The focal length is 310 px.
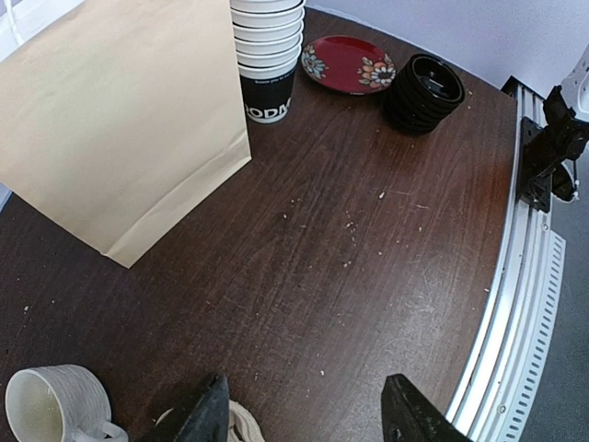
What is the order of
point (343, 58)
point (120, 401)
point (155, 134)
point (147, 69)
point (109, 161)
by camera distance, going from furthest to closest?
point (343, 58)
point (120, 401)
point (155, 134)
point (109, 161)
point (147, 69)

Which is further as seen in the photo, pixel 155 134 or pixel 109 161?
pixel 155 134

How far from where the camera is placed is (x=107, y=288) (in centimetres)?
31.8

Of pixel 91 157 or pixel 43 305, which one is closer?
pixel 91 157

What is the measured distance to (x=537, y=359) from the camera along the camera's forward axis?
0.307m

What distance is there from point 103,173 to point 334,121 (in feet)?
1.029

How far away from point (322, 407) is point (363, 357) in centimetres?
7.0

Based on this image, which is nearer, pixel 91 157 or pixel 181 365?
pixel 91 157

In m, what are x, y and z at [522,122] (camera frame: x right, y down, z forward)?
(0.410, -0.201, 0.456)

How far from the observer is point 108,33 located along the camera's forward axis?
0.136 metres

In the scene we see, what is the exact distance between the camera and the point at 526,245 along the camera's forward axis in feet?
1.206

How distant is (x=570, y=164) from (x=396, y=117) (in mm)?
382

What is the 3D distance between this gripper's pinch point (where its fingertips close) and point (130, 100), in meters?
0.215

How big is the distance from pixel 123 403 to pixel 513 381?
46.9 centimetres

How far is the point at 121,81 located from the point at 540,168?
55.5 centimetres

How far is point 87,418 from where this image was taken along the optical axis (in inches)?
8.63

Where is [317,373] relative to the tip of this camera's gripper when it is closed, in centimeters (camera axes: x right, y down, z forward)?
(1.4, 9.7, 20.9)

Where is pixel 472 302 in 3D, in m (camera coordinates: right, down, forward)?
(0.209, 0.089, 0.336)

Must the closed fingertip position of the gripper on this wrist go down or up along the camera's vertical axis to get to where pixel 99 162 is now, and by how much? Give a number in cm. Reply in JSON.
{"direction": "up", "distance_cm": 10.5}

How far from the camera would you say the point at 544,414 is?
10.94 inches

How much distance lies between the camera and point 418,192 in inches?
15.21

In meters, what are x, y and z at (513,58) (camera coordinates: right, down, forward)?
(0.433, -0.354, 0.469)

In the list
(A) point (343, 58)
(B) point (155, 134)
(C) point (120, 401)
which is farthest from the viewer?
(A) point (343, 58)

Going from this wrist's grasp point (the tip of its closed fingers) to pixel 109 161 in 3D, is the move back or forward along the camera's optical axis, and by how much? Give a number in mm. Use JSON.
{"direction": "forward", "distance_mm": 116}

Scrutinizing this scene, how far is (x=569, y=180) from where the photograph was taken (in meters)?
0.410

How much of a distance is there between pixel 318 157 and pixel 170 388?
0.331 m

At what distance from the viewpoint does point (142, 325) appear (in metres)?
0.307
